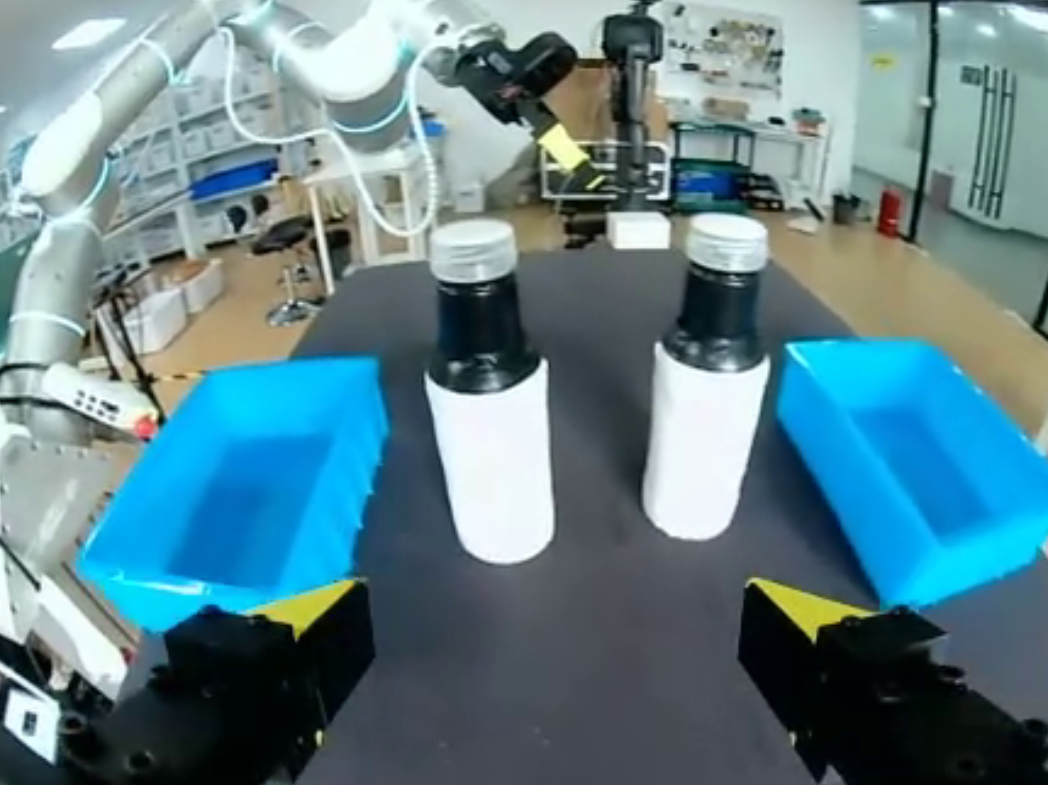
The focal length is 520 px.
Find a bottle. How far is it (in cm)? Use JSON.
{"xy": [712, 364], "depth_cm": 25.5}
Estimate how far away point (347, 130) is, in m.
0.523
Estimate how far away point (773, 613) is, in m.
0.097
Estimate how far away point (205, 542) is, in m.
0.294
